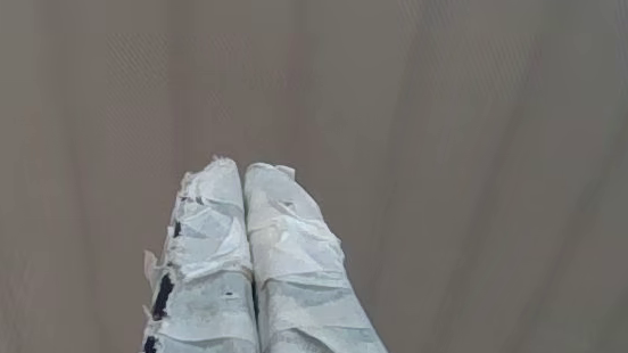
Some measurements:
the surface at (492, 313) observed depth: 35.9 centimeters
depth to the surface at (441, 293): 34.4 centimeters
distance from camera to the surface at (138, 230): 29.2 centimeters
